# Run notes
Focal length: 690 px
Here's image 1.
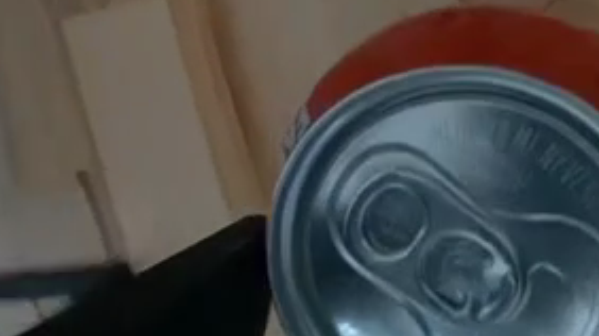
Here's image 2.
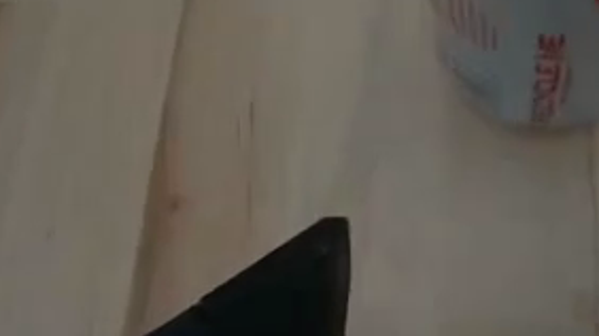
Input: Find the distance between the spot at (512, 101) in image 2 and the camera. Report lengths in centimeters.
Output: 17.9 cm
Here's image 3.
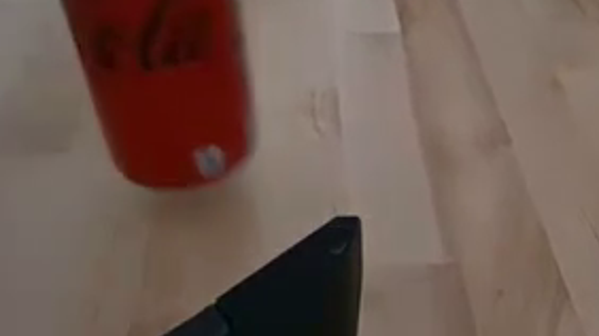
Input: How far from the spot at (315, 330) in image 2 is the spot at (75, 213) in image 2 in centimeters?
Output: 16.3 cm
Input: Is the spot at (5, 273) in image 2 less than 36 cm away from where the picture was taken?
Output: Yes
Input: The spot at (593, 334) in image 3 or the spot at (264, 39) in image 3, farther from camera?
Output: The spot at (264, 39) in image 3
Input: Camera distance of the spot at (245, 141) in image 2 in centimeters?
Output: 22.4 cm
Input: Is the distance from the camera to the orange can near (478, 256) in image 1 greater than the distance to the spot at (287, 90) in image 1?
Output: No
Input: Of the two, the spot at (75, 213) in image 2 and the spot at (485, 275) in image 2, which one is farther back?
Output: The spot at (75, 213) in image 2
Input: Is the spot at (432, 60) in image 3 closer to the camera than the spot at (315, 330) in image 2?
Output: No
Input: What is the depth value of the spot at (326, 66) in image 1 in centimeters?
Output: 21.3 cm
